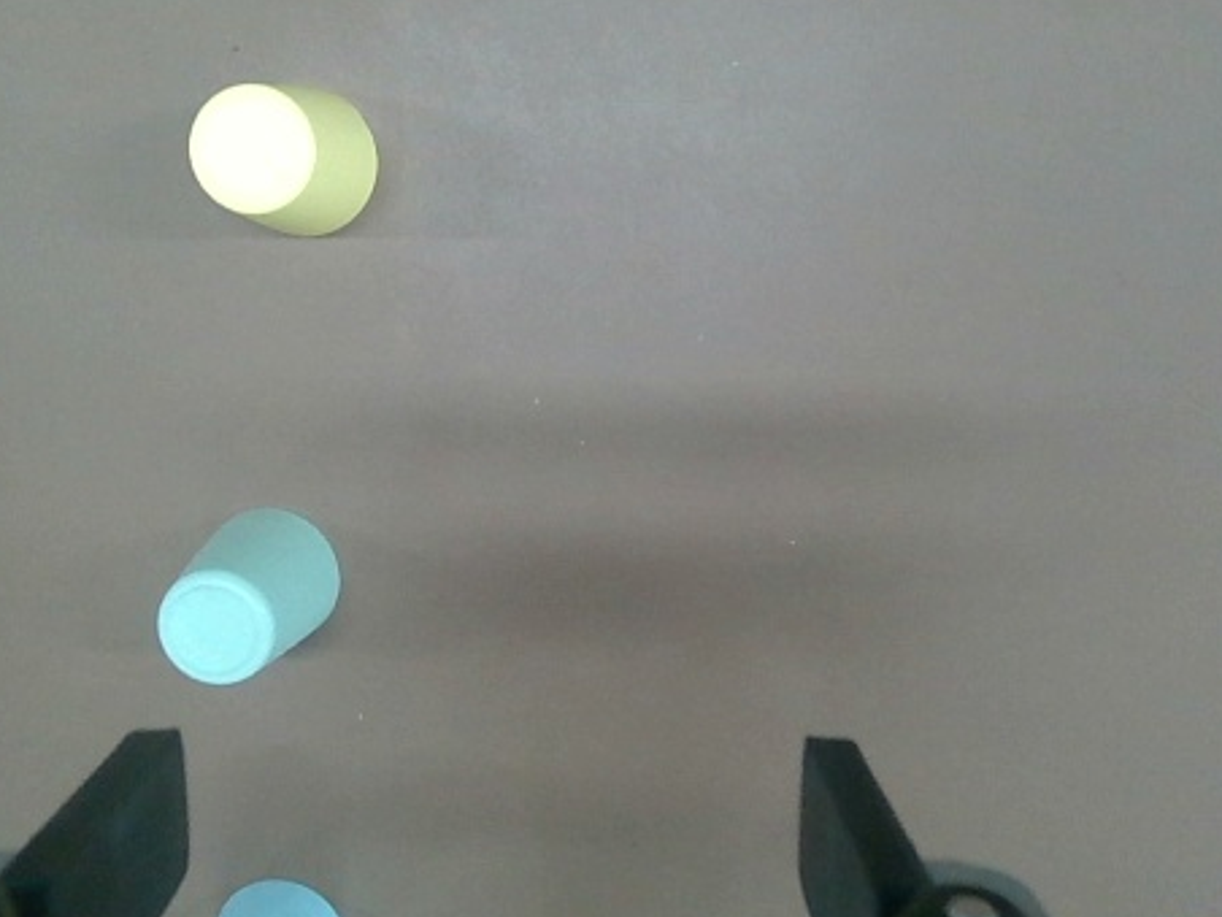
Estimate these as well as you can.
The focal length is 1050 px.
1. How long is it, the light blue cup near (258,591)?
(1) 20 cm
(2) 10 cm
(2)
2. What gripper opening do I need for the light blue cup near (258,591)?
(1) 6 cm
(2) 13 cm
(1)
